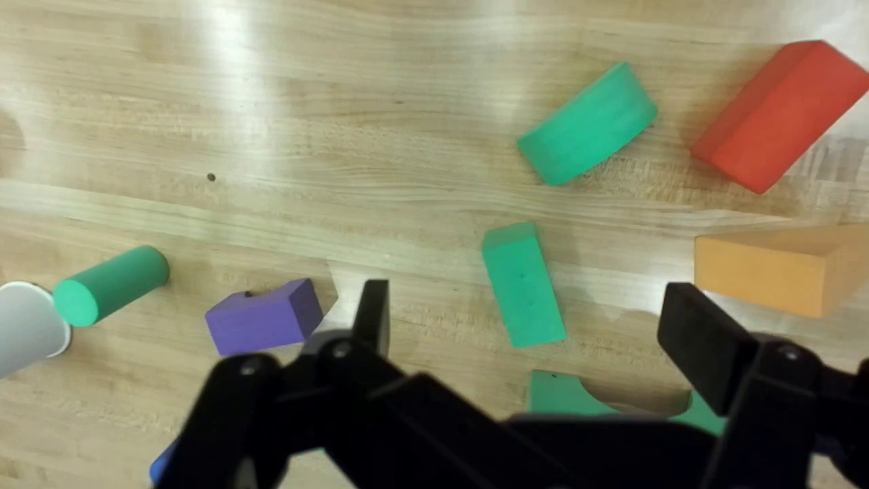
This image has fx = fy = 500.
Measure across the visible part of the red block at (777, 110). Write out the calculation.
True size ≈ 5.0 cm
Endpoints: (749, 82), (810, 144)
Size in the image = sqrt((810 - 749)^2 + (144 - 82)^2) = 87 px
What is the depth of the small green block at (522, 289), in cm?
33.5
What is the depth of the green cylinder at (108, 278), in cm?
36.7
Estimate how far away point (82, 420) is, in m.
0.502
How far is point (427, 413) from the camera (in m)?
0.086
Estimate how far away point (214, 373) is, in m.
0.104
